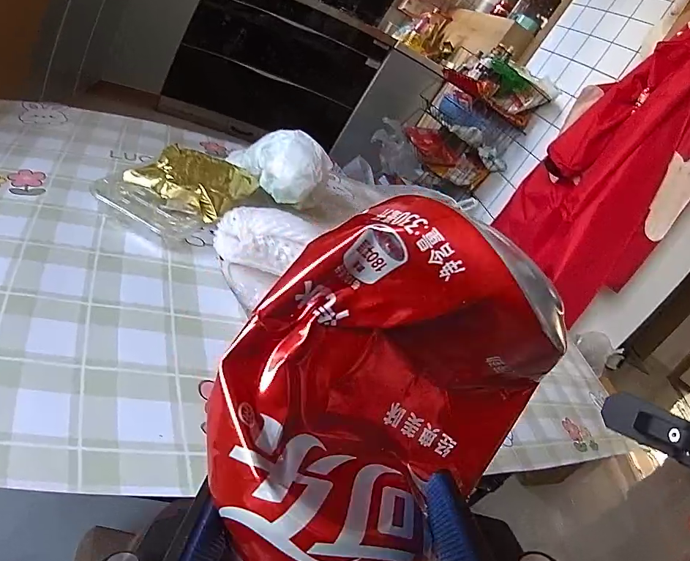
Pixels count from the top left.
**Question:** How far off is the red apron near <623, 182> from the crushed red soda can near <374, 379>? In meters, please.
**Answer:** 1.067m

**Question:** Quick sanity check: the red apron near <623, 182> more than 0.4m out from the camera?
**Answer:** yes

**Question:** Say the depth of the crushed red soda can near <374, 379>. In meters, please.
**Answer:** 0.103m

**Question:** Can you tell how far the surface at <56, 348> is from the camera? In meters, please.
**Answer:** 0.250m

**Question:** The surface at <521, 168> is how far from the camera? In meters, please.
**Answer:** 1.642m

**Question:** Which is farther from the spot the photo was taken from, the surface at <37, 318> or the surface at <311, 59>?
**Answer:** the surface at <311, 59>

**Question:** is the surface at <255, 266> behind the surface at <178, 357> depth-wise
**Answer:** yes

